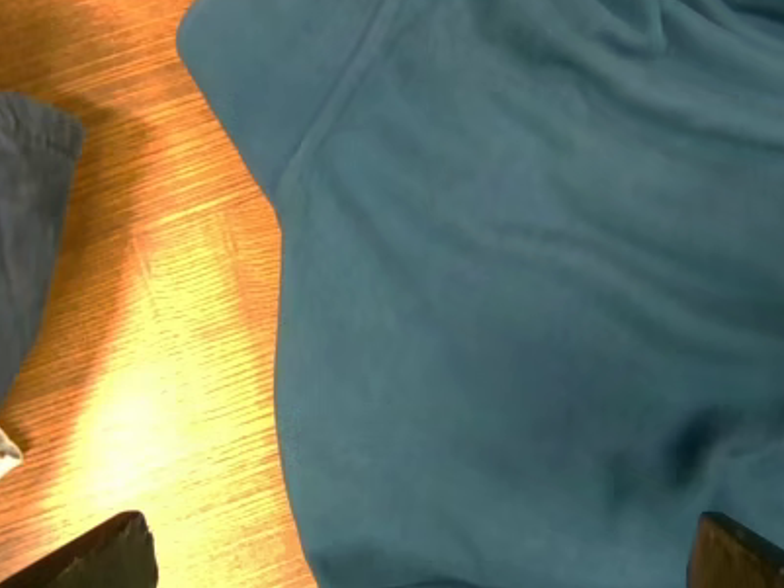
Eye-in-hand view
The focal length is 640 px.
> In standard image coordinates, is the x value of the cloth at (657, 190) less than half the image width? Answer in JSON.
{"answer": "no"}
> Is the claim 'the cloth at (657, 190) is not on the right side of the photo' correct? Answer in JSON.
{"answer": "no"}
